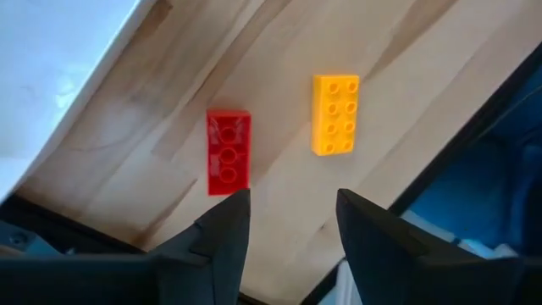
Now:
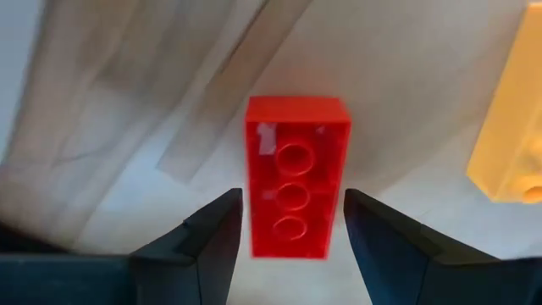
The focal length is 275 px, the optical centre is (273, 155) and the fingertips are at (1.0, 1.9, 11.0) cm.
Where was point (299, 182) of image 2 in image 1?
[230, 147]
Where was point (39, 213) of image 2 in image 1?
[65, 187]
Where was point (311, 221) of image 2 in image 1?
[238, 170]
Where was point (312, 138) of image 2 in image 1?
[237, 124]
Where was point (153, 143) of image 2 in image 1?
[151, 137]
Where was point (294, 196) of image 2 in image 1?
[231, 155]
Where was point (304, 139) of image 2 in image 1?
[232, 125]
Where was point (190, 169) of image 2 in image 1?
[171, 152]
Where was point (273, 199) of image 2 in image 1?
[221, 156]
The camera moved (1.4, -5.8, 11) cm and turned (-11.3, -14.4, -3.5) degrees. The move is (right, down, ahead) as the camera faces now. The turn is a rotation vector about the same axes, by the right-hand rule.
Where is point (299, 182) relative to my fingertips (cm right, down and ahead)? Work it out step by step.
In image 1: (230, 147)
Lens distortion: small
Corrected for the turn = (230, 147) rotated by (11.3, 14.4, 3.5) degrees = (302, 91)
Disparity in y = 91 - 182 = -91 px
Pixels from centre = 91 - 155 = -64 px
Depth = (focal length × move down - pixels from centre × move ahead) / disparity = (275 × (-5.8) - (-64) × 11) / (-91) = (-1595 - (-704)) / (-91) = -891 / (-91) = 9.8 cm
Right of the camera = (x - centre x) × depth / focal length = (299 - 273) × 9.8 / 275 = 0.9 cm
Down from the camera = (y - centre y) × depth / focal length = (182 - 155) × 9.8 / 275 = 1.0 cm
From the fingertips = (right, down, depth) - fingertips = (0.9, 1.0, 9.8) - (1.0, 1.9, 11.0) = (-0.1, -0.9, -1.2) cm
Would closing now pinch that exact spot? maybe
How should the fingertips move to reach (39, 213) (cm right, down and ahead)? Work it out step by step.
In image 1: (65, 187)
Lens distortion: small
Corrected for the turn = (65, 187) rotated by (11.3, 14.4, 3.5) degrees = (158, 123)
Disparity in x = 158 - 39 = 119 px
Pixels from centre = 158 - 273 = -115 px
Depth = (focal length × move right - pixels from centre × move ahead) / disparity = (275 × 1.4 - (-115) × 11) / 119 = (385 - (-1265)) / 119 = 1650 / 119 = 13.9 cm
Right of the camera ≈ -12.0 cm
Down from the camera ≈ 3.0 cm
From the fingertips = (right, down, depth) - fingertips = (-12.0, 3.0, 13.9) - (1.0, 1.9, 11.0) = (-13.0, 1.1, 2.9) cm
Would closing now pinch that exact spot? no
